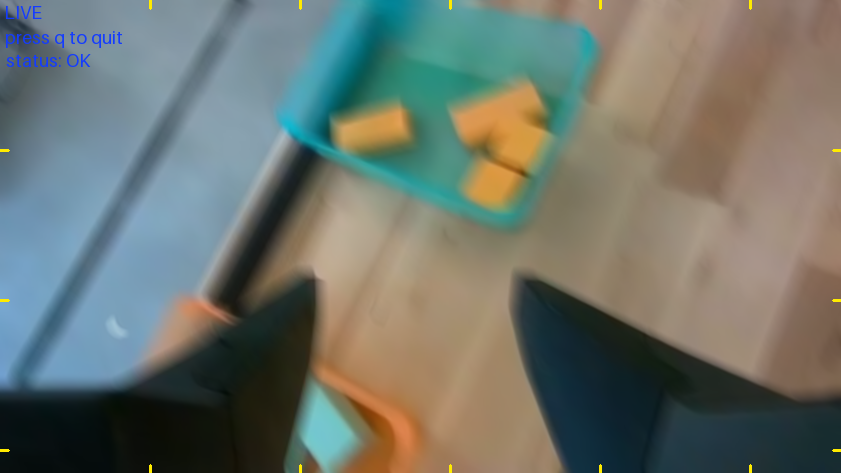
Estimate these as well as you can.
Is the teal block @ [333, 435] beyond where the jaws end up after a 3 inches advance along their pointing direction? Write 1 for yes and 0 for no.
1
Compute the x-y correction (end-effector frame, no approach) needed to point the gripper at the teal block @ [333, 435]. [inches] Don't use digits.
Two inches to the left / seven inches down
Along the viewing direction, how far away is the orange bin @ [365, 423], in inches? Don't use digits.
Twelve inches
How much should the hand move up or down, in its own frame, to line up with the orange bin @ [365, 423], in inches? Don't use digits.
Seven inches down
